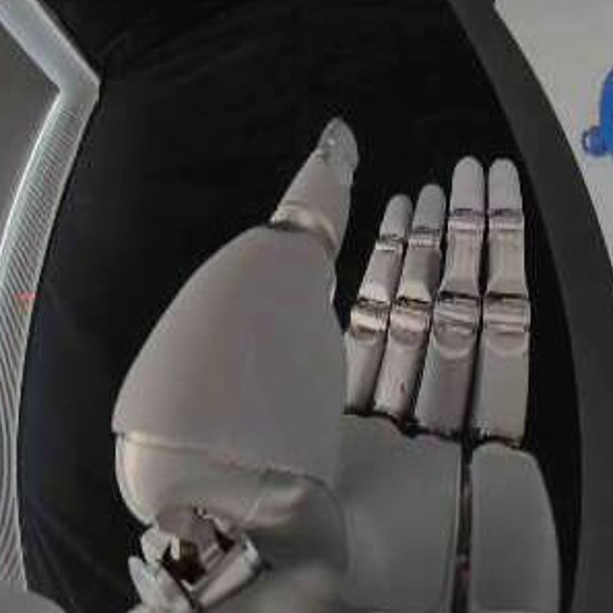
straight-line distance pixel (x=95, y=40) to pixel (x=93, y=93) (millimetres): 281
distance pixel (x=168, y=112) to pixel (x=477, y=79) (millimetres): 1115
pixel (x=95, y=40) depth (millimetres): 1026
